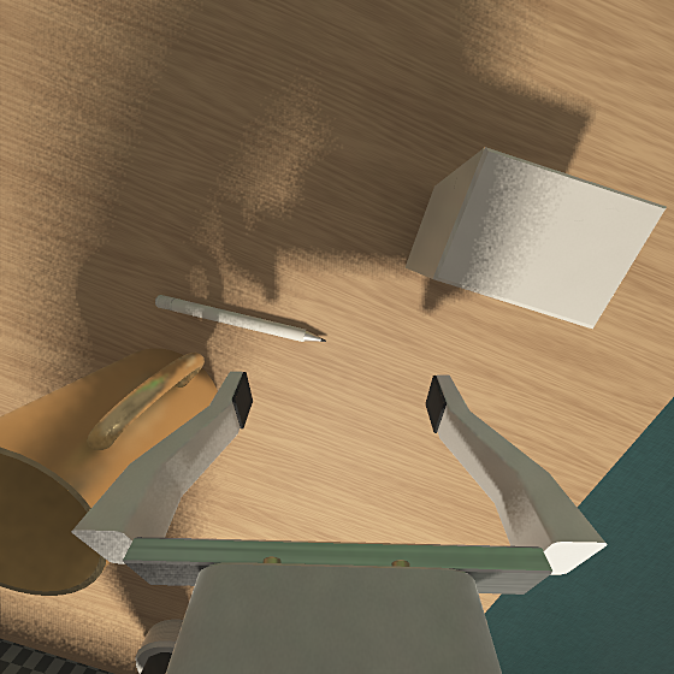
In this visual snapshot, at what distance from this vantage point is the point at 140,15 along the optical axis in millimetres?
148

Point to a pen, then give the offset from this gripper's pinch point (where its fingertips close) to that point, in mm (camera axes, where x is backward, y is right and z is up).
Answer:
(236, 319), offset (-45, -67, 37)

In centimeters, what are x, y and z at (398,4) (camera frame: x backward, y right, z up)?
(-14.0, 3.1, 16.4)

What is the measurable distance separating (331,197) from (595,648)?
100.84 inches

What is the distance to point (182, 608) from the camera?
0.956ft

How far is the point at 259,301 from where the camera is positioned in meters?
0.190

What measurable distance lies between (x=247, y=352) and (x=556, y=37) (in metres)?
0.241

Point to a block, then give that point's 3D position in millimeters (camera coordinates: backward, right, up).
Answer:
[531, 236], at (-105, 72, 37)

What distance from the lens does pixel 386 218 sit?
170 mm

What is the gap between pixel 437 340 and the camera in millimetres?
190

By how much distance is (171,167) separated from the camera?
16.9cm

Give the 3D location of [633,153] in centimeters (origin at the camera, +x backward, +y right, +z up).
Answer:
(-15.3, 15.9, 9.8)

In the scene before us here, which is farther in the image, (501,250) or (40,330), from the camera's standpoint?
(40,330)

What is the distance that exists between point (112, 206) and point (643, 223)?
0.263 metres

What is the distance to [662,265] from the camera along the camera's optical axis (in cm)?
16.8

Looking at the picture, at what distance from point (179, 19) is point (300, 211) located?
0.358ft

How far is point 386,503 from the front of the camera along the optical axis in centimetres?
23.4

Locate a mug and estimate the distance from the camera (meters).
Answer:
(83, 460), 0.117 meters

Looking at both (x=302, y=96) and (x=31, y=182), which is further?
(x=31, y=182)

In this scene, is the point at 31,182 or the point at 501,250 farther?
the point at 31,182
